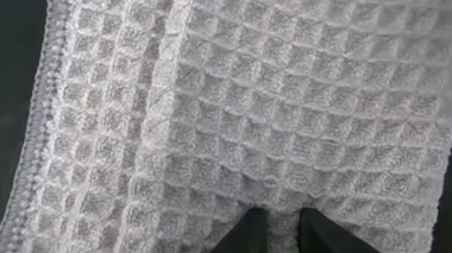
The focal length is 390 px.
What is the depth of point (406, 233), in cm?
9.7
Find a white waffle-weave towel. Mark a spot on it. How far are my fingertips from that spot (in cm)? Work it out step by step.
Where the fingertips would meet: at (286, 230), depth ≈ 11.0 cm
White waffle-weave towel: at (259, 100), depth ≈ 9.9 cm
Forward = object depth - fingertip depth = 9.9 - 11.0 = -1.1 cm
Right of the fingertips ≈ -0.8 cm
Down from the fingertips ≈ -3.5 cm
Total distance = √(forward² + right² + down²) = √((-1.1)² + (-0.8)² + (-3.5)²) = 3.8 cm
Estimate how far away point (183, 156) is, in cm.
9.6
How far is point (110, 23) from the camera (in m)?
0.098
